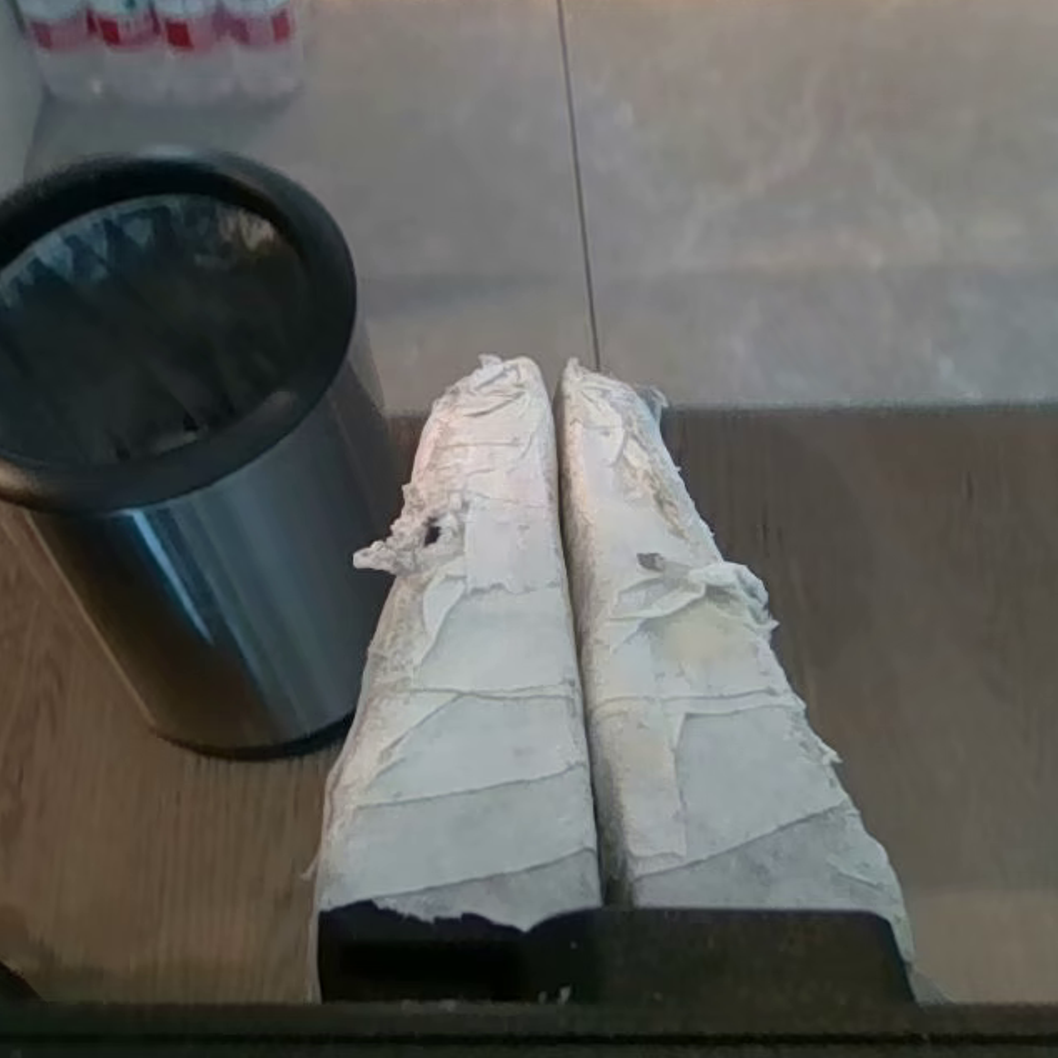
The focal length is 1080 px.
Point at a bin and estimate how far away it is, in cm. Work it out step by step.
Position in the image: (217, 593)
Edge pixels: (51, 561), (358, 310)
Size in pixels = √((358 − 51)² + (561 − 310)²) = 397 px
Real size ≈ 17.7 cm
Depth = focal length × real size / size in pixels = 1080 × 17.7 / 397 = 48.2 cm
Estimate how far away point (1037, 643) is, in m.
0.747
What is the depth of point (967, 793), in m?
0.698
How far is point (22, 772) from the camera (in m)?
0.707
